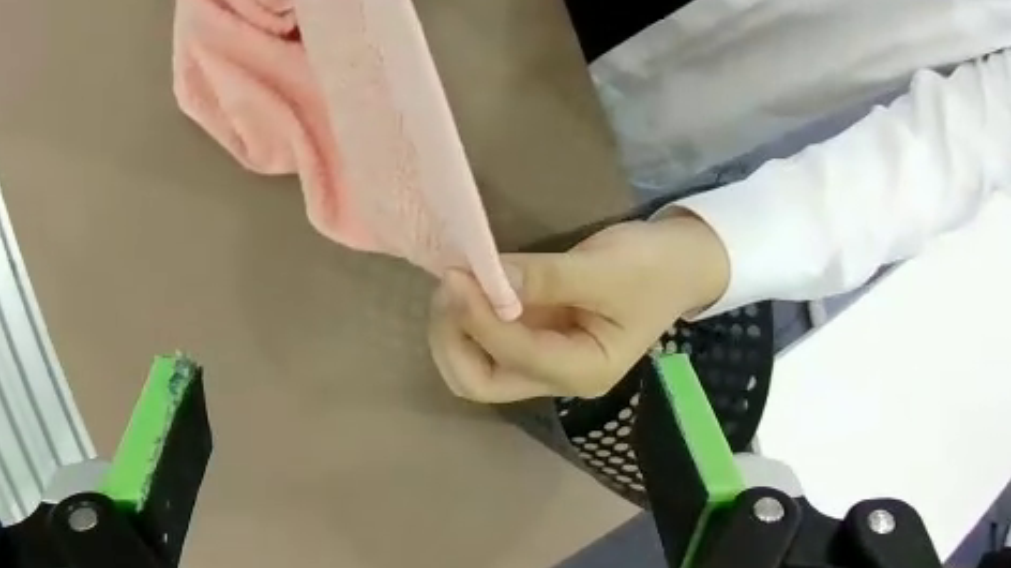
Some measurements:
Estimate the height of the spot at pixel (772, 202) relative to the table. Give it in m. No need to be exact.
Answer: 0.35 m.
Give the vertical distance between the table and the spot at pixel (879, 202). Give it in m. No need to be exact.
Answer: 0.37 m.
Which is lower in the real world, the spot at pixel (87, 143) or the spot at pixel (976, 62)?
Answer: The spot at pixel (87, 143).
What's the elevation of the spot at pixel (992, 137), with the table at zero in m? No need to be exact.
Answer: 0.41 m.
